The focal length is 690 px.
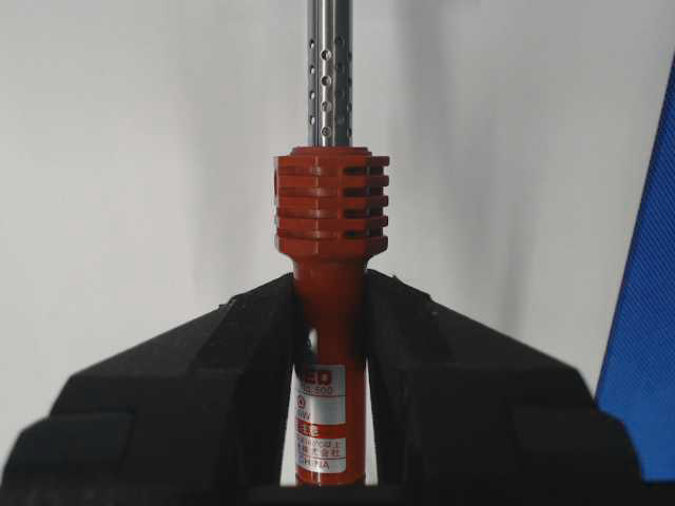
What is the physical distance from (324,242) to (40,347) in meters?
0.141

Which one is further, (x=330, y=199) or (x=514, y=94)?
(x=514, y=94)

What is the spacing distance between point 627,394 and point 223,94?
19.6 centimetres

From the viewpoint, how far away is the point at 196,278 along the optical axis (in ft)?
0.758

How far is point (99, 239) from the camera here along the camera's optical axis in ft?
0.727

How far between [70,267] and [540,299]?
0.538ft

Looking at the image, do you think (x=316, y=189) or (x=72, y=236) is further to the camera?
(x=72, y=236)

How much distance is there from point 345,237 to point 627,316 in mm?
159

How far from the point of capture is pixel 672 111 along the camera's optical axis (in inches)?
8.73

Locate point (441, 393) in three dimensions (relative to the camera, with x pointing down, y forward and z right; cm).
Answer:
(1.5, 8.0, 1.3)

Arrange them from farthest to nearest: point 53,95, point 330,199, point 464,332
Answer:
point 53,95 > point 330,199 > point 464,332

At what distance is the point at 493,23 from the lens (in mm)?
204

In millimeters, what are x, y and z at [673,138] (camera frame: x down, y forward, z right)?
(-41, 226, 113)

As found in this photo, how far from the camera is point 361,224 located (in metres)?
0.143

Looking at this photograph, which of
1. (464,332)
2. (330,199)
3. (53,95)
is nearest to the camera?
(464,332)

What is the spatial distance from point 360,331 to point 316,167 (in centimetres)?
3.7

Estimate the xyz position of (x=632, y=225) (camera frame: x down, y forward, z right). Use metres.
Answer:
(-0.013, 0.238, 0.104)

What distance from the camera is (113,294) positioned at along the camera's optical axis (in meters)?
0.230

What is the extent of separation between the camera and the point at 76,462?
0.069m

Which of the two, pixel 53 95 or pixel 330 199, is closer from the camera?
pixel 330 199

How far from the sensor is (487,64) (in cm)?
21.0

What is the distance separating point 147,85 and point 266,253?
2.56 inches

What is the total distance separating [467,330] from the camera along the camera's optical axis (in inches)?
4.16
